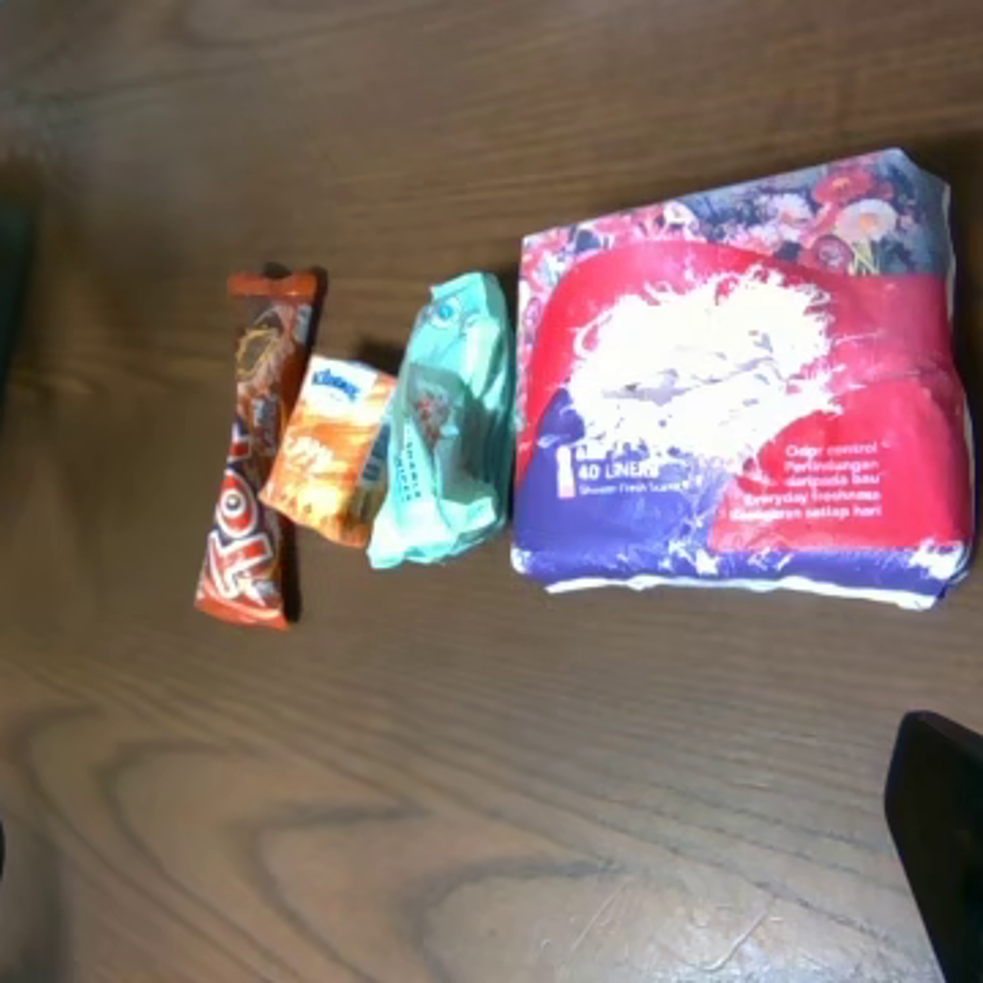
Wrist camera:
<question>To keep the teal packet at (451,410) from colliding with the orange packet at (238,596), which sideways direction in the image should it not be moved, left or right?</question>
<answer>Left</answer>
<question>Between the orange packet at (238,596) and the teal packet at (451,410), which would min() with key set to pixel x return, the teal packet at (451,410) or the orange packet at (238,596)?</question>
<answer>The orange packet</answer>
